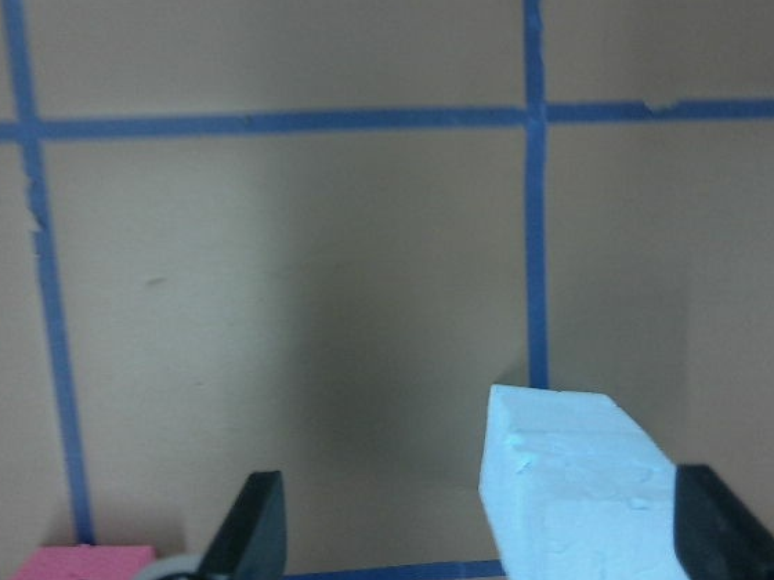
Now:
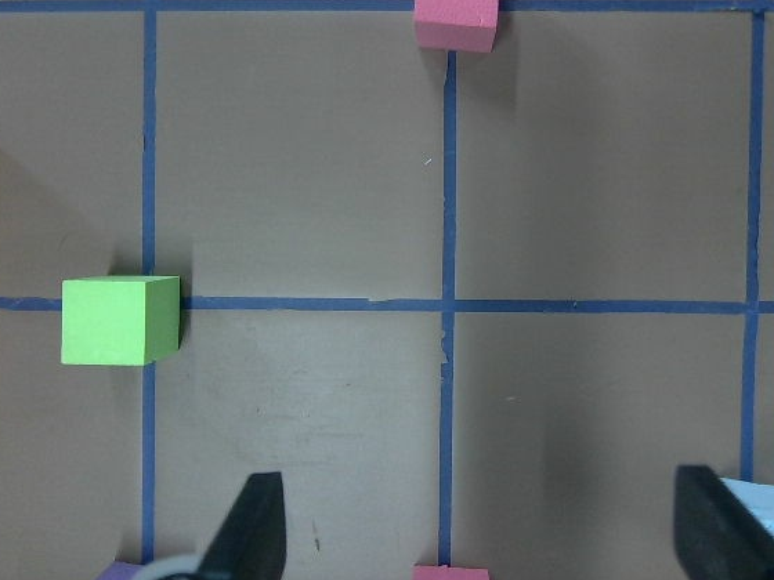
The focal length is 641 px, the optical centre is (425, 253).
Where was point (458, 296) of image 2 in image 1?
[42, 115]
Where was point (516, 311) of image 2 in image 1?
[148, 138]
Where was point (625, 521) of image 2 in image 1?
[354, 460]
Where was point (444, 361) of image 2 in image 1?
[34, 227]
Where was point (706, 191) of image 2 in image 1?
out of view
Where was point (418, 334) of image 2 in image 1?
out of view
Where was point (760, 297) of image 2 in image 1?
[548, 98]
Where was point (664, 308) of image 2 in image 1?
[394, 122]
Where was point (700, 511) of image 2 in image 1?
on the gripper
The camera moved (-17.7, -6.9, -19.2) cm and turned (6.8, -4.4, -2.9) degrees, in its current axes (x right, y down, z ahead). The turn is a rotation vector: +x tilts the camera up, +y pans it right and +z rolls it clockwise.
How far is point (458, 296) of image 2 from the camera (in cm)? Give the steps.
Same point in image 1: (42, 115)
Lens distortion: small
With the camera's turn undone = (42, 115) rotated by (-6.8, 4.4, 2.9) degrees = (118, 180)
Parallax in x = 118 - 458 = -340 px
Pixels from centre = 118 - 425 = -307 px
Depth = (focal length × move right - pixels from centre × move ahead) / parallax = (641 × (-17.7) - (-307) × (-19.2)) / (-340) = (-11345.7 - 5894.4) / (-340) = -17240.1 / (-340) = 50.7 cm
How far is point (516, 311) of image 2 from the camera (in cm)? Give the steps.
Same point in image 1: (148, 138)
Lens distortion: small
With the camera's turn undone = (148, 138) rotated by (-6.8, 4.4, 2.9) degrees = (212, 205)
Parallax in x = 212 - 516 = -304 px
Pixels from centre = 212 - 425 = -213 px
Depth = (focal length × move right - pixels from centre × move ahead) / parallax = (641 × (-17.7) - (-213) × (-19.2)) / (-304) = (-11345.7 - 4089.6) / (-304) = -15435.3 / (-304) = 50.8 cm
